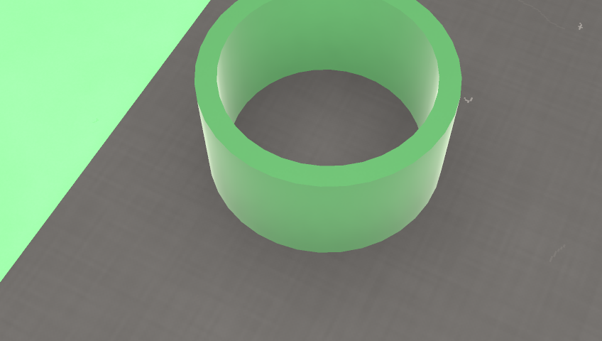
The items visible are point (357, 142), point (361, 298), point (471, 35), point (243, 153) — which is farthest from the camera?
point (471, 35)

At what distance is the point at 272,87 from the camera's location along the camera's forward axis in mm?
344

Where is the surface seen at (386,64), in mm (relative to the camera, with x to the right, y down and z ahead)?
(34, -42, 331)

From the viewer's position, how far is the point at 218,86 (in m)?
0.291

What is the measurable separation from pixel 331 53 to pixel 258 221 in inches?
3.19

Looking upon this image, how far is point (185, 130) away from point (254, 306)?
0.262 ft

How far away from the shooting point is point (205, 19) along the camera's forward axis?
36.3cm

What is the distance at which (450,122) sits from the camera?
277 mm

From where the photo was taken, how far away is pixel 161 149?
32.9 cm

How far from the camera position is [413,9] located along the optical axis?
30.2 cm

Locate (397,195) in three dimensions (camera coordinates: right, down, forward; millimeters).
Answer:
(33, 8, 283)

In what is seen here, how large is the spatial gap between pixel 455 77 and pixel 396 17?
0.119ft

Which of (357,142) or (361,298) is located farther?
(357,142)

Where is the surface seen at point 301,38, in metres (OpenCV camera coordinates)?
(0.000, -0.052, 0.330)

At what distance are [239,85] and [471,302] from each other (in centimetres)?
11.9

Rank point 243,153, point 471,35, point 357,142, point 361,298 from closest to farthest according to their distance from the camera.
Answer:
point 243,153, point 361,298, point 357,142, point 471,35

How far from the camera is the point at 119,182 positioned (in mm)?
321

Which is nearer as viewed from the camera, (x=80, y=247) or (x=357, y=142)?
(x=80, y=247)

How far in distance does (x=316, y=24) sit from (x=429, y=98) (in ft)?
0.173

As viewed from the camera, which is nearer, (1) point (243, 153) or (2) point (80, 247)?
(1) point (243, 153)

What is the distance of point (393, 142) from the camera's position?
0.330 meters

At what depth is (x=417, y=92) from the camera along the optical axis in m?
0.322

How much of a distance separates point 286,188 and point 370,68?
9.0cm
